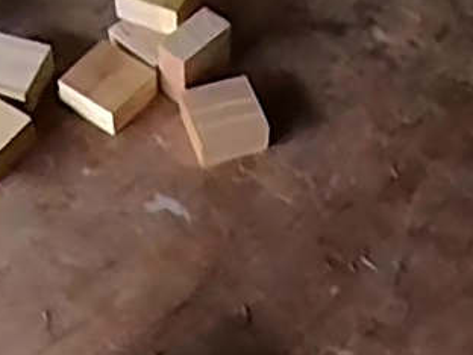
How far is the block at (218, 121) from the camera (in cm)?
75.4
